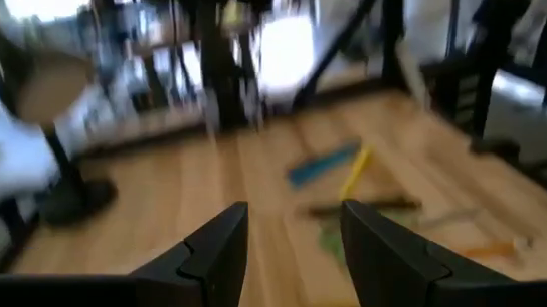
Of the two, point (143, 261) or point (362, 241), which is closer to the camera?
point (362, 241)

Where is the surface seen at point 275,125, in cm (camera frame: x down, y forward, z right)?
(-5.8, 69.0, 0.3)

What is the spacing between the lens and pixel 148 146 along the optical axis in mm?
711

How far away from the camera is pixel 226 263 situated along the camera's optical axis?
0.07m

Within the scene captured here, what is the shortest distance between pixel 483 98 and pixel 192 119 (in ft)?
2.23

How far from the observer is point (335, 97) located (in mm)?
727

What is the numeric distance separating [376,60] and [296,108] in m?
0.20

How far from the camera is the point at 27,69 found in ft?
1.22

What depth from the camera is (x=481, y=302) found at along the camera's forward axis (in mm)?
46

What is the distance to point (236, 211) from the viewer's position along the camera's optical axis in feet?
0.31

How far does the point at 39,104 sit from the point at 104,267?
0.734 feet

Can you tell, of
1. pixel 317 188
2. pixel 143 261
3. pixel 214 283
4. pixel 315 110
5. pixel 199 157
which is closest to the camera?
pixel 214 283

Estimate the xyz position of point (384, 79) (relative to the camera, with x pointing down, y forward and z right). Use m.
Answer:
(-0.163, 0.728, 0.246)

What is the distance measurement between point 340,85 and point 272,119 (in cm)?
17.8

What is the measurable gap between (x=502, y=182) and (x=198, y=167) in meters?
0.47

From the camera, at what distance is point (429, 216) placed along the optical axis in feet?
1.32

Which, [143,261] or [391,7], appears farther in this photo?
[391,7]

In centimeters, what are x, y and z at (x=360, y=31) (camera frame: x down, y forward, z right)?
(-24.6, 66.2, 17.5)

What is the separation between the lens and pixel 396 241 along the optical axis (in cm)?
7.5

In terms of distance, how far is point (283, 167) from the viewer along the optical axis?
1.818 feet

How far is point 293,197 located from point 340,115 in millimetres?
261

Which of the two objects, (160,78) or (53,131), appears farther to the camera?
(160,78)

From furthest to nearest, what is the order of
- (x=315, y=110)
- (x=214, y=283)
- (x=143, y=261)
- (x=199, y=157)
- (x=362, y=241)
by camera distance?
(x=315, y=110), (x=199, y=157), (x=143, y=261), (x=362, y=241), (x=214, y=283)
